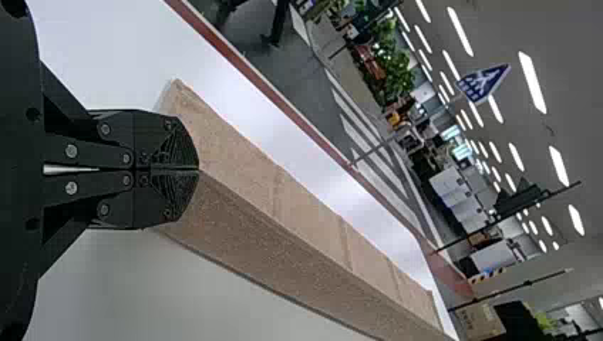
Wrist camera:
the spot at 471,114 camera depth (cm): 737.3
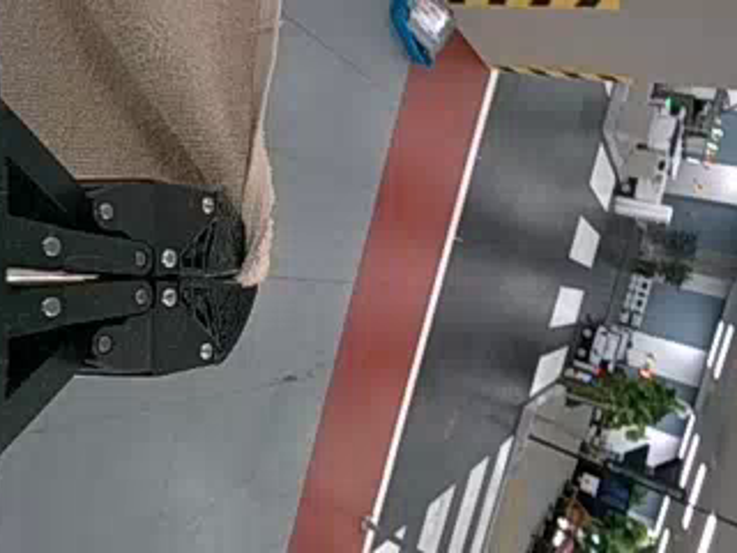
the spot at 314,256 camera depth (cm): 201.2
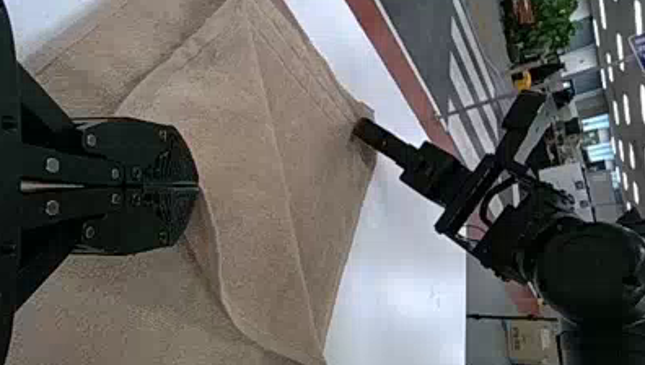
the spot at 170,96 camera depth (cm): 26.5
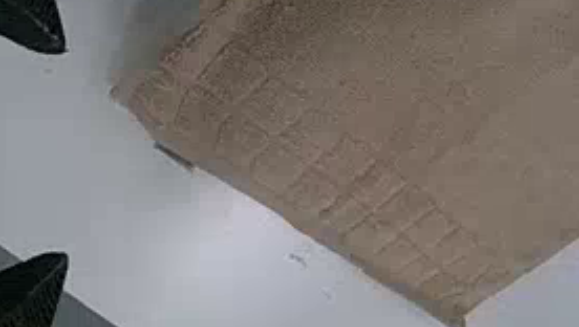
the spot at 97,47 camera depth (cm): 22.6
